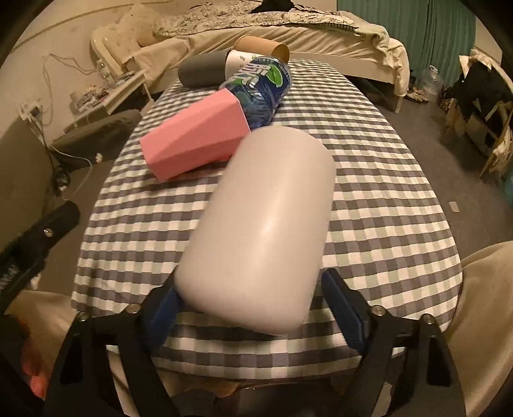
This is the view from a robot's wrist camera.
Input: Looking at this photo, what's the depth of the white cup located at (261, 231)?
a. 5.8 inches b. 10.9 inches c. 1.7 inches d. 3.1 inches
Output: d
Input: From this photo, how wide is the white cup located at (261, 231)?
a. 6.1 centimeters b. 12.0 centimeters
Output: a
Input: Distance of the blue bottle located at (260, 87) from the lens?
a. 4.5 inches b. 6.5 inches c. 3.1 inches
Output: b
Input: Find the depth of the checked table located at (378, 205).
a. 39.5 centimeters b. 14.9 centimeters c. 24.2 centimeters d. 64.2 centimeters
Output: b
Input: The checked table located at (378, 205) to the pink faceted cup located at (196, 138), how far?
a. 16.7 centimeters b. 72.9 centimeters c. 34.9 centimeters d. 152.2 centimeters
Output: a
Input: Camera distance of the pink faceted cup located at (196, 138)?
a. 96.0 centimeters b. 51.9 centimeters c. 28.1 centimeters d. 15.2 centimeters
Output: d
